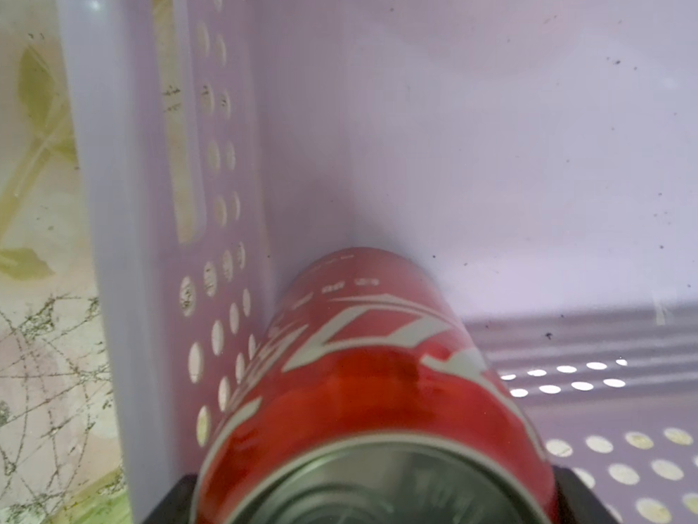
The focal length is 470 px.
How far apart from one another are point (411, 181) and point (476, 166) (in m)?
0.024

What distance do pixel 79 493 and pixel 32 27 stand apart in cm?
16.4

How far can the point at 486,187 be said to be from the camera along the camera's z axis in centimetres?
17.2

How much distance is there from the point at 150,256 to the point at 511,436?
7.3 centimetres

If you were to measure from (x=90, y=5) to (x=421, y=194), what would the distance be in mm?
115

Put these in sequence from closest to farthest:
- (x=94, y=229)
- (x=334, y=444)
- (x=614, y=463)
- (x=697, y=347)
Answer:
(x=334, y=444), (x=94, y=229), (x=614, y=463), (x=697, y=347)

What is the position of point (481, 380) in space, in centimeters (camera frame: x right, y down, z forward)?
(2.3, 1.9, 8.3)

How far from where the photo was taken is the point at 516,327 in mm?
182

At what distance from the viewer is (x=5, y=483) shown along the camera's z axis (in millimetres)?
197

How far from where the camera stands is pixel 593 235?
0.574ft

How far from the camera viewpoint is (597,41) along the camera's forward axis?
0.531 feet

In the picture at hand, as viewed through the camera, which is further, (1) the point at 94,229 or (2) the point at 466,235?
(2) the point at 466,235

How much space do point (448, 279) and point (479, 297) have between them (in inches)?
0.53

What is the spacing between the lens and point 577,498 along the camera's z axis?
73 millimetres

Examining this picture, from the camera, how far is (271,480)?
0.223ft

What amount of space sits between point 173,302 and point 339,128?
0.295 ft

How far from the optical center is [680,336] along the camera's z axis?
183 mm

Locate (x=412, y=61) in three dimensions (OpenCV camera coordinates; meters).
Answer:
(0.023, -0.067, 0.163)

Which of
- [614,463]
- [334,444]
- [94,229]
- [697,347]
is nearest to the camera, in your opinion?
[334,444]

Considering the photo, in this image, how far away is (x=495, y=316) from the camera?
7.14 inches

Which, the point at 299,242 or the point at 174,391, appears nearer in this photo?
the point at 174,391

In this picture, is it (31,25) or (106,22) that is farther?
(31,25)

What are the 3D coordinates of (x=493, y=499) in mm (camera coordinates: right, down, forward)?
(21, 31, 69)
